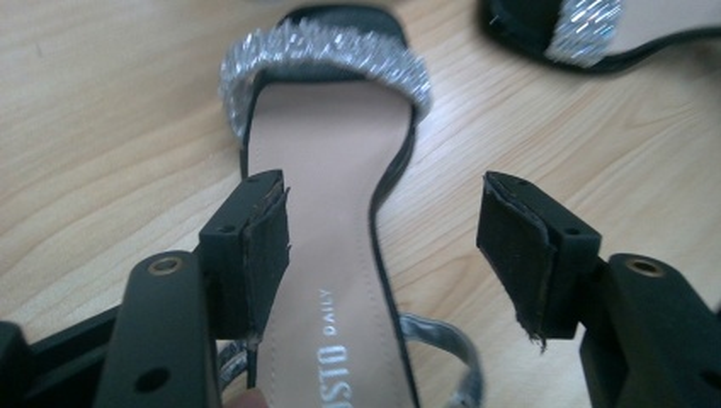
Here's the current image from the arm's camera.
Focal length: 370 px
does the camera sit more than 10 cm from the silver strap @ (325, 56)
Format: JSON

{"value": true}

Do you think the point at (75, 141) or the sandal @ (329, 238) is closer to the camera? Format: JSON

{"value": "sandal @ (329, 238)"}

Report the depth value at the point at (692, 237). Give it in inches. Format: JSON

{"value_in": 8.1}

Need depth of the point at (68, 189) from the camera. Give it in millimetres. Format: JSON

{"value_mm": 166}

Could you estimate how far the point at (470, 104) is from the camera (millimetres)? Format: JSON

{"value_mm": 214}

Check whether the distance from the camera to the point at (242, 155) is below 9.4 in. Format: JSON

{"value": true}

